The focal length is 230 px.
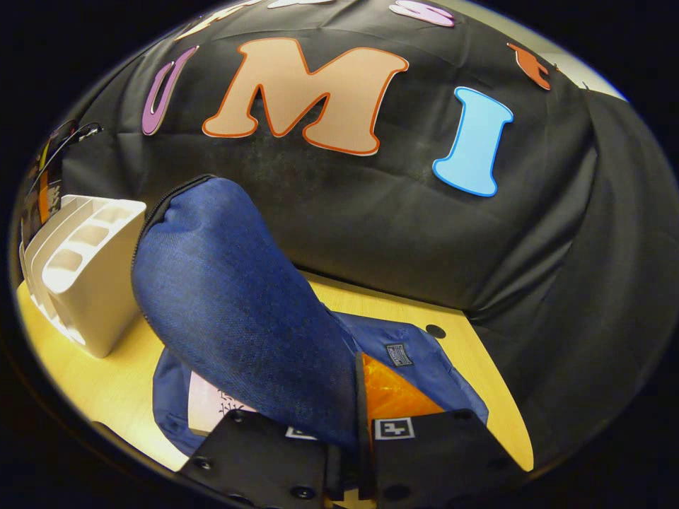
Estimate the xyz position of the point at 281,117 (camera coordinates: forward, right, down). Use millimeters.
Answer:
(363, -119, -307)

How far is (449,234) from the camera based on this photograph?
1.574ft

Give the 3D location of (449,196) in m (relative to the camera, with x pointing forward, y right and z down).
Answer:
(0.441, 0.239, -0.146)

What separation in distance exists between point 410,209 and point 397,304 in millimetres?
269

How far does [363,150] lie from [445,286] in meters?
0.434

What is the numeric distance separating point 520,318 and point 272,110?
0.944m

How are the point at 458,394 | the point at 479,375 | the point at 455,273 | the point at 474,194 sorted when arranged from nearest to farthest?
the point at 458,394 < the point at 479,375 < the point at 474,194 < the point at 455,273

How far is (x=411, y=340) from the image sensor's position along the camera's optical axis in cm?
32.8

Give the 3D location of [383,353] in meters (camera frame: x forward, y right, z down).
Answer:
(0.293, 0.062, 0.163)

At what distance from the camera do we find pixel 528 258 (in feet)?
1.574

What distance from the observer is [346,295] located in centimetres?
52.6

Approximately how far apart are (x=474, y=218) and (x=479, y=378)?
403mm

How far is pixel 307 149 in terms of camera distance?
405 millimetres

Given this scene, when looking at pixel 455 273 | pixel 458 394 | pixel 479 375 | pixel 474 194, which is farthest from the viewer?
pixel 455 273

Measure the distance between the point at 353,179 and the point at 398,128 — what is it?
6.17 inches

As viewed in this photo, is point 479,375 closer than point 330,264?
Yes

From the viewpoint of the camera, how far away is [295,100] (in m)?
0.341

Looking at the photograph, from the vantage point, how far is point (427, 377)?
9.92 inches

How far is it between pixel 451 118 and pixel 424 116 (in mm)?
66

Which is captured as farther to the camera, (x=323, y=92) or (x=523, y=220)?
(x=523, y=220)

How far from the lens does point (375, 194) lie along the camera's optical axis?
17.75 inches

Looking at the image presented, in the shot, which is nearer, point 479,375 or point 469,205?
point 479,375

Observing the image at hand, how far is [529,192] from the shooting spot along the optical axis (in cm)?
40.4
